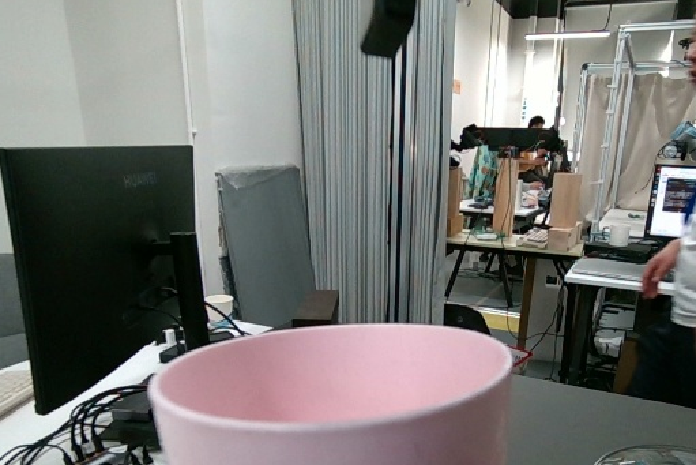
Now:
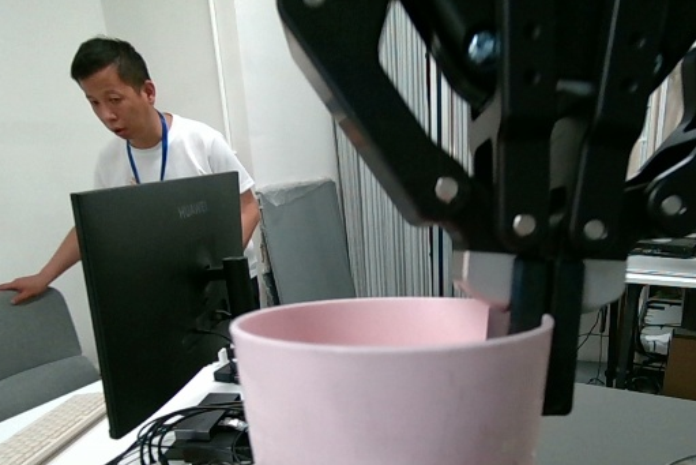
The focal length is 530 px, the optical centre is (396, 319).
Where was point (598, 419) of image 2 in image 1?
[546, 412]
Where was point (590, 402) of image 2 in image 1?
[539, 398]
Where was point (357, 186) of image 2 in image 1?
[321, 173]
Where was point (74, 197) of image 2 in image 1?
[1, 151]
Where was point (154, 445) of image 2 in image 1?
[87, 424]
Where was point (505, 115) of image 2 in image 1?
moved
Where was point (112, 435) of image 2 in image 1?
[38, 411]
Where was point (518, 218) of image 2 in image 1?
moved
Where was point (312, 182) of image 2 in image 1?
[275, 167]
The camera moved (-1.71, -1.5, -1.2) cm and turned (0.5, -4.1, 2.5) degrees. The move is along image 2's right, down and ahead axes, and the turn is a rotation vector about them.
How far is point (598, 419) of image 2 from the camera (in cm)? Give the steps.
Match in image 1: (546, 412)
Lens distortion: small
Corrected for the turn = (546, 412) rotated by (-0.5, 4.1, -2.5) degrees = (592, 411)
Shift in y = 411 - 419 = -8 px, too small to triangulate
Estimated depth ≈ 96.4 cm
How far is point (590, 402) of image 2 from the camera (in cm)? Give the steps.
Match in image 1: (539, 398)
Lens distortion: small
Corrected for the turn = (539, 398) rotated by (-0.5, 4.1, -2.5) degrees = (584, 397)
Shift in x = 584 - 590 = -6 px, too small to triangulate
Estimated depth ≈ 102.9 cm
